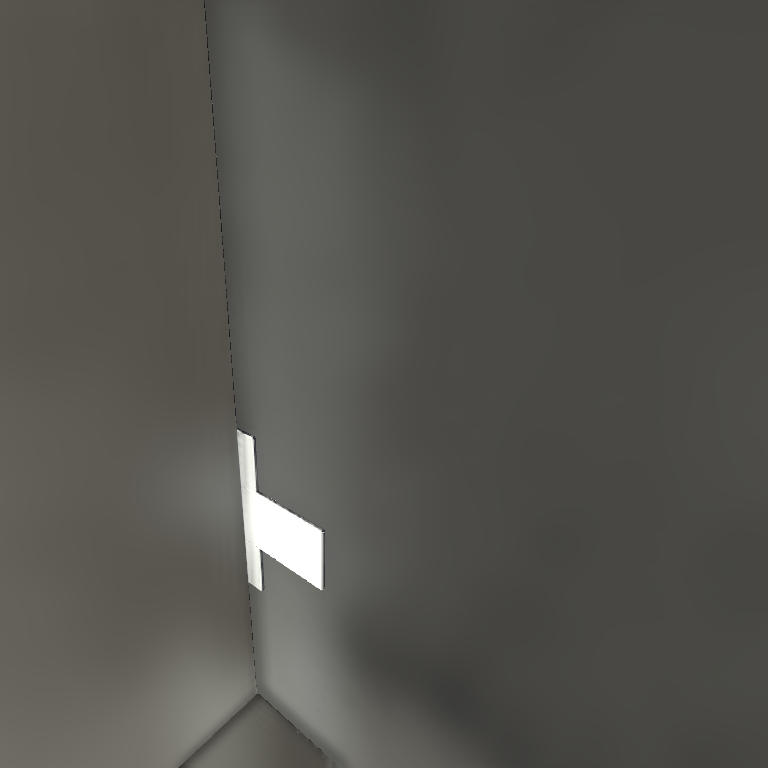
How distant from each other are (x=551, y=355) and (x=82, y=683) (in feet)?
0.466

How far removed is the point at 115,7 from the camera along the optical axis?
0.097 meters

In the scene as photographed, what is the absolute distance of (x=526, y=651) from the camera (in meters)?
0.113

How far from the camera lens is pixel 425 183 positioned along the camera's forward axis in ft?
0.308

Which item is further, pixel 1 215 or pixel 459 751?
pixel 459 751

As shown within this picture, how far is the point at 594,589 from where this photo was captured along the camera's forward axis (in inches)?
3.84

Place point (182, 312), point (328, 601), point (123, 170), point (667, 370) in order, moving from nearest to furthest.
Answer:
point (667, 370)
point (123, 170)
point (182, 312)
point (328, 601)

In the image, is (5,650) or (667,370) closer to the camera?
(667,370)

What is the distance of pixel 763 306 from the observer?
2.72 inches

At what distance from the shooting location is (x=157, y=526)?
13.8 cm

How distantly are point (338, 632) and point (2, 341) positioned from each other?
0.384 feet

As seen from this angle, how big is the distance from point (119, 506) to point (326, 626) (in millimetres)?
72

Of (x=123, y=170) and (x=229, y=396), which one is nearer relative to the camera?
(x=123, y=170)

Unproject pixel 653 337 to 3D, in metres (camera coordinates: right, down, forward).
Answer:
(0.041, -0.007, 0.078)

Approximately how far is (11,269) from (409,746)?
0.520 ft

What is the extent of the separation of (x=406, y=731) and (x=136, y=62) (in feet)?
0.591

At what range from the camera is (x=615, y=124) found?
0.240 ft

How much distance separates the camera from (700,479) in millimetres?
80

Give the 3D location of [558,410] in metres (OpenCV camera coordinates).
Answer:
(0.031, 0.005, 0.091)

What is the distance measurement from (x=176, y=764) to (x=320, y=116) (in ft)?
0.660

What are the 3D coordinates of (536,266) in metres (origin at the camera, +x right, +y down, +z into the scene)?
(0.025, -0.020, 0.086)

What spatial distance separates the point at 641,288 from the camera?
3.05 inches

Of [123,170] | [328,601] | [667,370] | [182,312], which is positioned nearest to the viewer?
[667,370]
